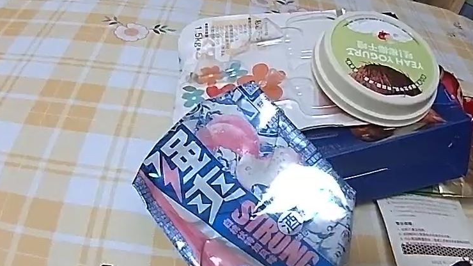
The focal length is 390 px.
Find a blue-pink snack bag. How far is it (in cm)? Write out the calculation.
Location: (247, 200)
Edge pixels: (186, 260), (316, 149)
Size in pixels = √((316 - 186)² + (260 - 149)²) = 171 px
Actual size ≈ 8.5 cm
Distance = focal length · actual size / size in pixels = 390 · 8.5 / 171 = 19.4 cm
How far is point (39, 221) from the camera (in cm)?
18.5
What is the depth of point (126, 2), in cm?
34.9
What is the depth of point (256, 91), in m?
0.21
